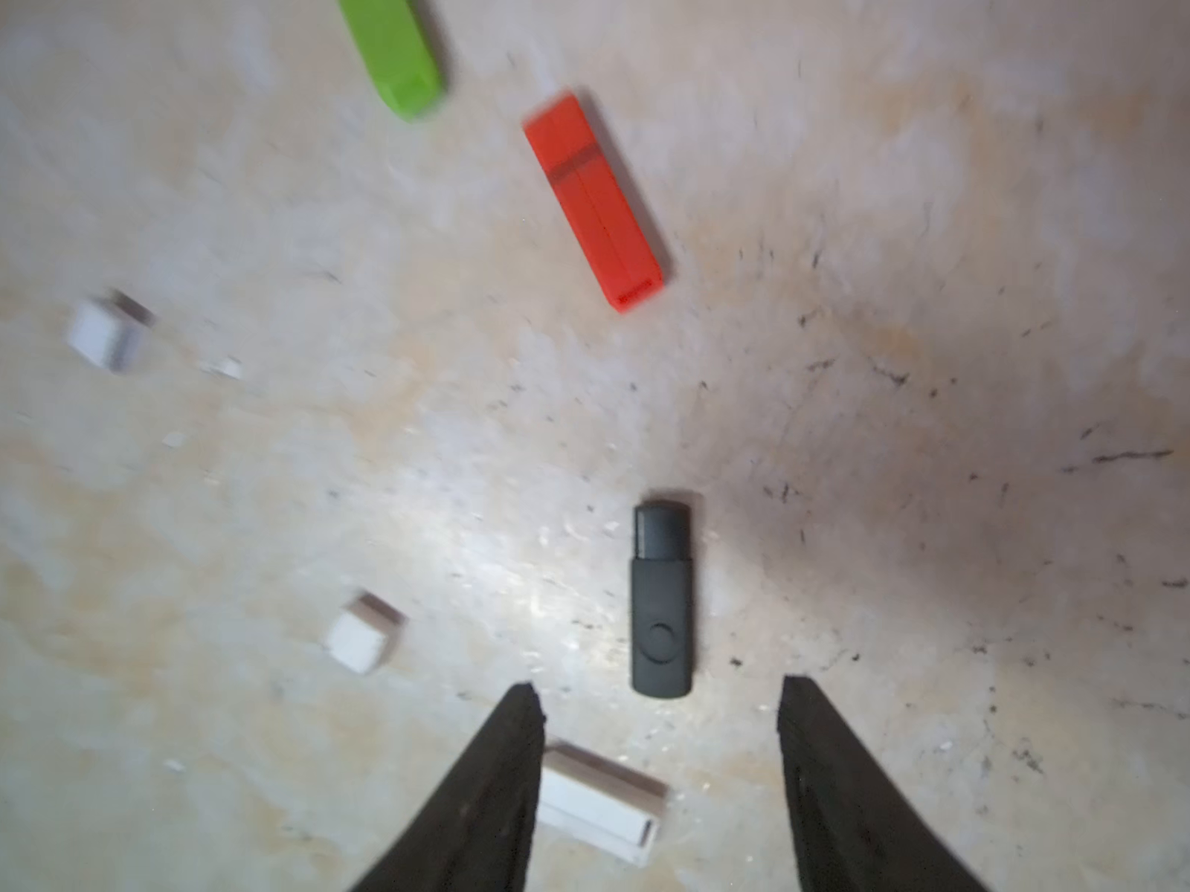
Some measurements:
[request] Confirm or deny: the red drive @ (592, 202) is wider than 4 centimetres.
[reply] No.
[request] Estimate the true distance between the black swivel usb drive @ (663, 600) and the green drive @ (391, 53). In centimetres, please.
[reply] 16.6
[request] What's the range from the camera to the black swivel usb drive @ (663, 600)? In centimetres, please.
[reply] 14.6
